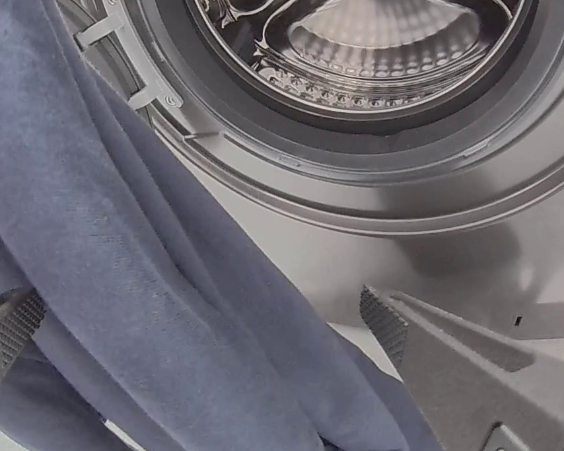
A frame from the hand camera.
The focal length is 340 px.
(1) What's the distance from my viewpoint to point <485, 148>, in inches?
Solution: approx. 9 in
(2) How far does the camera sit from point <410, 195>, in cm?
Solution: approx. 30 cm
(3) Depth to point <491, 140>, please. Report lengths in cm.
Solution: approx. 23 cm
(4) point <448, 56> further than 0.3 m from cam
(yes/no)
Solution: yes
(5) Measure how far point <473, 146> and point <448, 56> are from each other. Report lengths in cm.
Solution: approx. 26 cm
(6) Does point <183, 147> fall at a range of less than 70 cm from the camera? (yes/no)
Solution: yes
